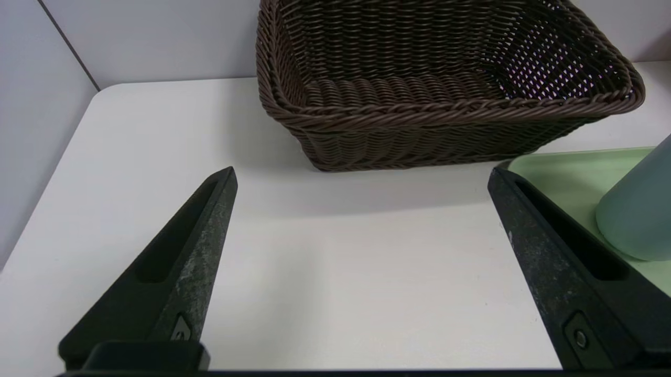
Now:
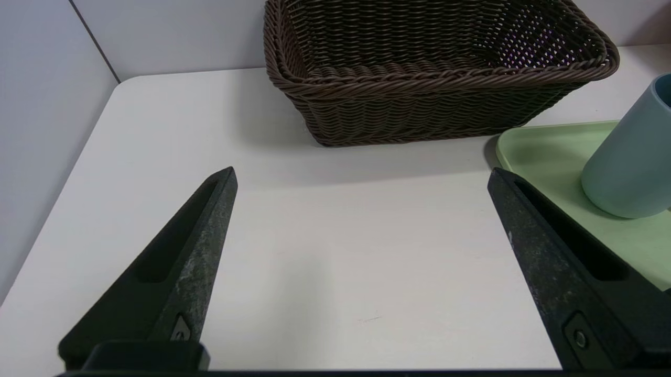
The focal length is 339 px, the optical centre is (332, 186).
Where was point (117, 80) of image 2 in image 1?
[96, 88]
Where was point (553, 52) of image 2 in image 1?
[569, 75]
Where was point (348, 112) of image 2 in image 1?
[349, 141]
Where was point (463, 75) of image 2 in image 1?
[477, 107]
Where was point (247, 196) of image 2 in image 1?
[237, 227]
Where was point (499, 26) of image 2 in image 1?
[509, 41]
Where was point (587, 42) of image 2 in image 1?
[608, 68]
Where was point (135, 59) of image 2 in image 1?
[116, 66]
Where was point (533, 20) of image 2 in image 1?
[548, 37]
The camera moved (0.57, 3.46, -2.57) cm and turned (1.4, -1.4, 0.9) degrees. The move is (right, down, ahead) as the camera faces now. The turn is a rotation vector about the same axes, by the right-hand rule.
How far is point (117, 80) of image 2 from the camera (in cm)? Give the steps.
In image 1: (96, 88)
Lens distortion: small
With the camera's turn undone = (96, 88) rotated by (-1.4, 1.4, -0.9) degrees = (108, 102)
Disparity in y = 102 - 80 = 22 px
Pixels from centre = 102 - 186 = -84 px
Depth = (focal length × move down - pixels from centre × move ahead) / disparity = (339 × 3.46 - (-84) × (-2.57)) / 22 = (1172.94 - 215.88) / 22 = 957.06 / 22 = 43.5 cm
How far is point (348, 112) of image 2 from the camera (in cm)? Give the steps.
In image 1: (349, 141)
Lens distortion: small
With the camera's turn undone = (349, 141) rotated by (-1.4, 1.4, -0.9) degrees = (357, 149)
Disparity in y = 149 - 112 = 37 px
Pixels from centre = 149 - 186 = -37 px
Depth = (focal length × move down - pixels from centre × move ahead) / disparity = (339 × 3.46 - (-37) × (-2.57)) / 37 = (1172.94 - 95.09) / 37 = 1077.85 / 37 = 29.1 cm
